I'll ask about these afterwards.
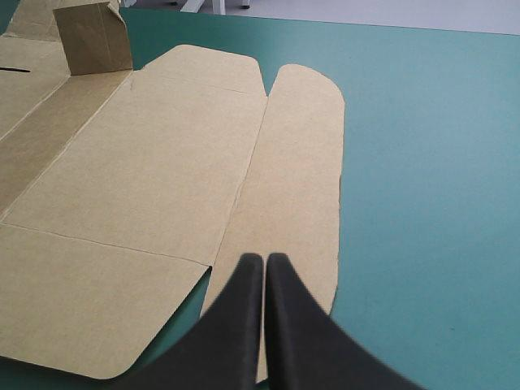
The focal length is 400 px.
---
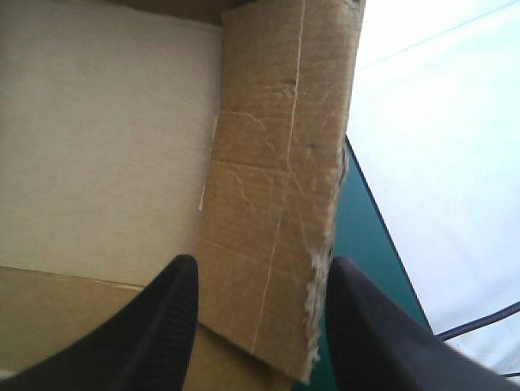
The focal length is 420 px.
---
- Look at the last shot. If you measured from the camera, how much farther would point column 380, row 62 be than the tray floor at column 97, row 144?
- 2.6 inches
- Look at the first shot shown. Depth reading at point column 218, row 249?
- 13.1 inches
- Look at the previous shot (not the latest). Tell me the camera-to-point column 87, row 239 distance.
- 13.3 inches
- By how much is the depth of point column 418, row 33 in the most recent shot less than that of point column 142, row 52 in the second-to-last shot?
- 10.5 inches
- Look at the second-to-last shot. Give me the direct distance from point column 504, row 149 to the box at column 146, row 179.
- 15.1 inches
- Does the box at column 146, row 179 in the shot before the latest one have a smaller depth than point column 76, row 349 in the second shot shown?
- nope
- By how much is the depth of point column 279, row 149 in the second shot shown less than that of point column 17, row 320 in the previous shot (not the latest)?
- 2.8 inches
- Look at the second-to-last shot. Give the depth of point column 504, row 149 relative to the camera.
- 17.4 inches
